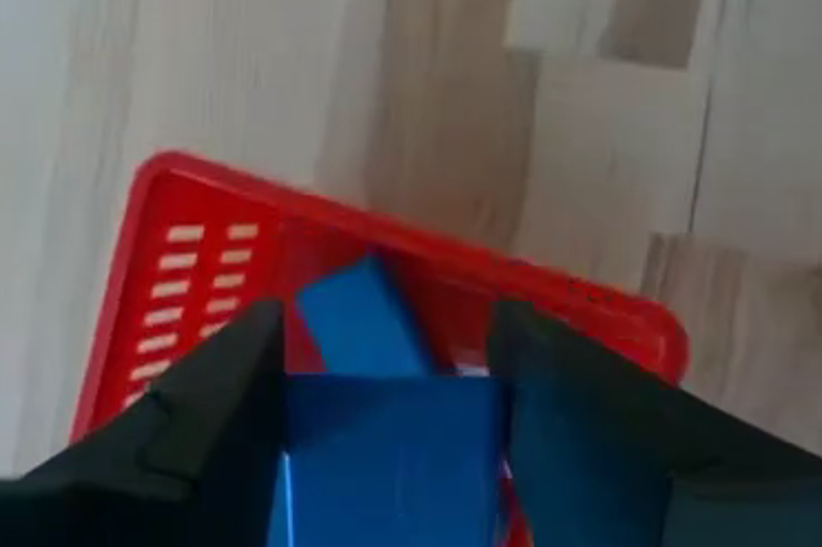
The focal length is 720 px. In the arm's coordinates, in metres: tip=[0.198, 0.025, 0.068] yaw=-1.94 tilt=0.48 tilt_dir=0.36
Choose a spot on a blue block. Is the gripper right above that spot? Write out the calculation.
Blue block: at (388, 472)
Going straight down, the gripper lands at: (392, 335)
Gap right in the picture ≈ 0.004 m
Gap up in the picture ≈ -0.014 m
Picture right, in the arm's axes = (cos(yaw), sin(yaw)) = (cos(-1.94), sin(-1.94)) = (-0.361, -0.933)
Picture up, in the arm's axes = (-sin(yaw), cos(yaw)) = (0.933, -0.361)
Move = gap right × picture right + gap up × picture up = 0.004 × (-0.361, -0.933) + (-0.014) × (0.933, -0.361) = (-0.015, 0.001) m
New position = tip + move = (0.198, 0.025) + (-0.015, 0.001) = (0.183, 0.026) m
Distance to move = √((-0.015)² + 0.001²) = 0.015 m
Lined up (within 0.02 m)? 0.015 < 0.02, so yes
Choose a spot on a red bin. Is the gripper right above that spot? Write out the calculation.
Red bin: at (193, 257)
Going straight down, the gripper lands at: (392, 335)
Gap right in the picture ≈ -0.060 m
Gap up in the picture ≈ 0.008 m
Picture right, in the arm's axes = (cos(yaw), sin(yaw)) = (cos(-1.94), sin(-1.94)) = (-0.361, -0.933)
Picture up, in the arm's axes = (-sin(yaw), cos(yaw)) = (0.933, -0.361)
Move = gap right × picture right + gap up × picture up = -0.060 × (-0.361, -0.933) + 0.008 × (0.933, -0.361) = (0.029, 0.053) m
New position = tip + move = (0.198, 0.025) + (0.029, 0.053) = (0.227, 0.078) m
Distance to move = √(0.029² + 0.053²) = 0.060 m
Lined up (within 0.02 m)? 0.060 ≥ 0.02, so no
